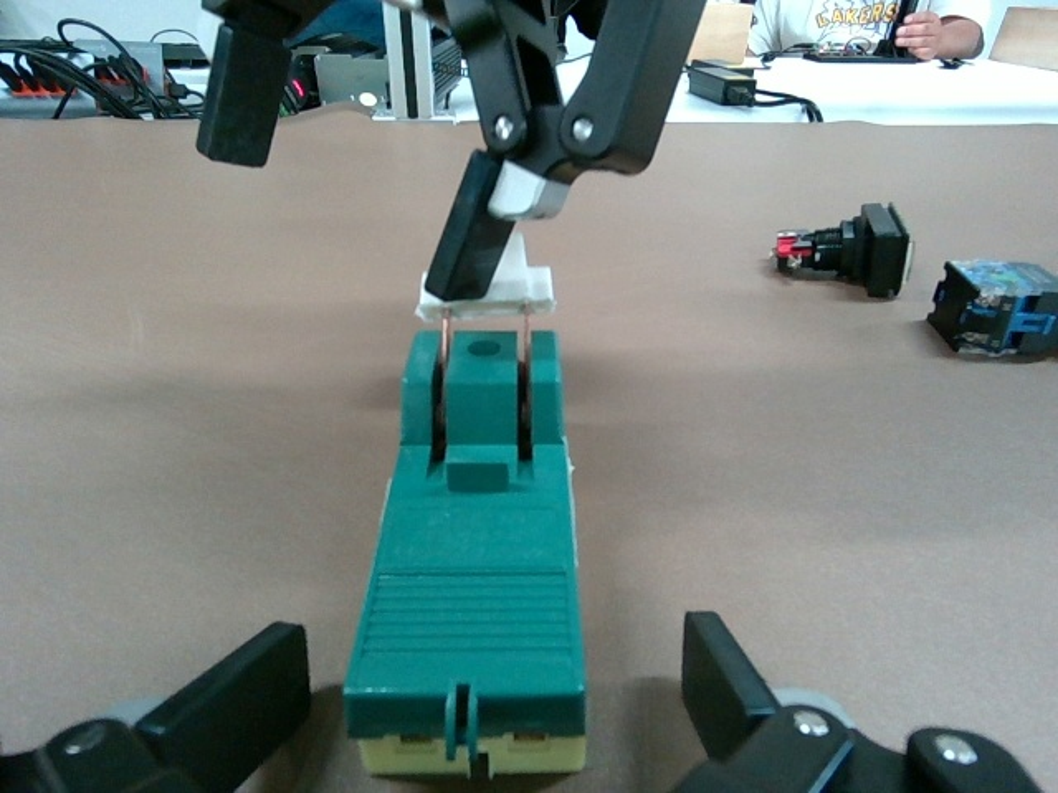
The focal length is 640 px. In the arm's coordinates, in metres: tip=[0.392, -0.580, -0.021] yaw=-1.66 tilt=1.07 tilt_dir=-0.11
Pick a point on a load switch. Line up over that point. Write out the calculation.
Load switch: at (471, 579)
Where the gripper would land: (493, 645)
Error right in the picture ~ -0.004 m
Error up in the picture ~ -0.012 m (measured in the arm's xy plane; from this camera angle, the point appears above the landing spot)
Picture right, in the arm's axes = (cos(yaw), sin(yaw)) = (cos(-1.66), sin(-1.66)) = (-0.089, -0.996)
Picture up, in the arm's axes = (-sin(yaw), cos(yaw)) = (0.996, -0.089)
Move = error right * picture right + error up * picture up = -0.004 * (-0.089, -0.996) + (-0.012) * (0.996, -0.089) = (-0.012, 0.005) m
Target = tip + move = (0.392, -0.580) + (-0.012, 0.005) = (0.380, -0.575) m
Length of the move = sqrt((-0.012)**2 + 0.005**2) = 0.013 m
Already lined up (within 0.02 m)? 0.013 < 0.02, so yes
